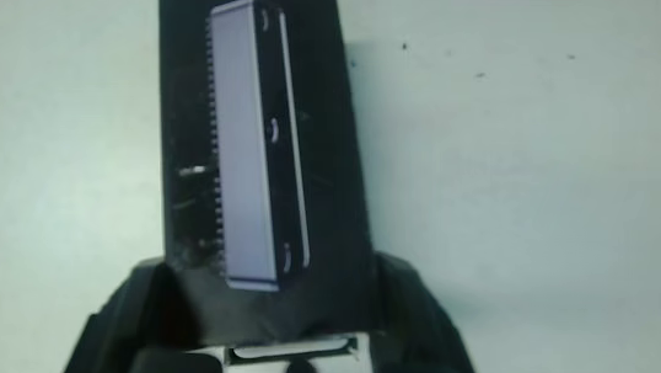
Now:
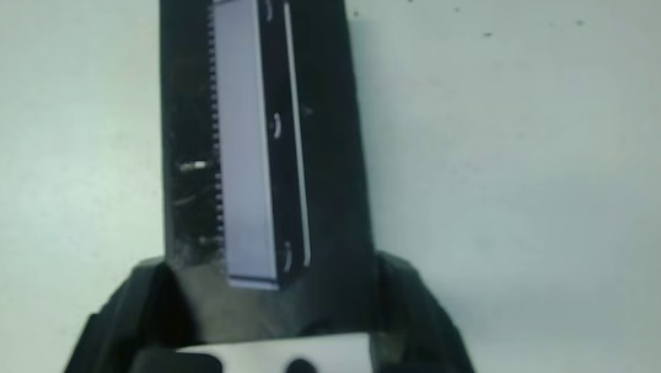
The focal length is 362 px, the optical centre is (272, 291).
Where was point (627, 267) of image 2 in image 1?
[629, 293]
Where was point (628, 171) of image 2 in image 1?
[625, 200]
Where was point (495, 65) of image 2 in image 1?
[486, 108]
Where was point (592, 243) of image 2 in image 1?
[592, 271]
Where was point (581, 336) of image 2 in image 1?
[586, 362]
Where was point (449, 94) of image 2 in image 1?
[442, 138]
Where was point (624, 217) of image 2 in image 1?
[624, 244]
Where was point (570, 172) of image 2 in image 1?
[566, 205]
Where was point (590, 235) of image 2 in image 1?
[589, 264]
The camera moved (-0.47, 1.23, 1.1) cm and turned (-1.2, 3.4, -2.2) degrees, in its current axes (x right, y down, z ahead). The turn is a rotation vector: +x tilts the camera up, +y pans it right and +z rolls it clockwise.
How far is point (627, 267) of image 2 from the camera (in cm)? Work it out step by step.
In image 1: (629, 293)
Lens distortion: too large to triangulate
Depth ≈ 13.8 cm
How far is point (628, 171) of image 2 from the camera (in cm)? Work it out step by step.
In image 1: (625, 200)
Lens distortion: too large to triangulate
Depth ≈ 13.4 cm
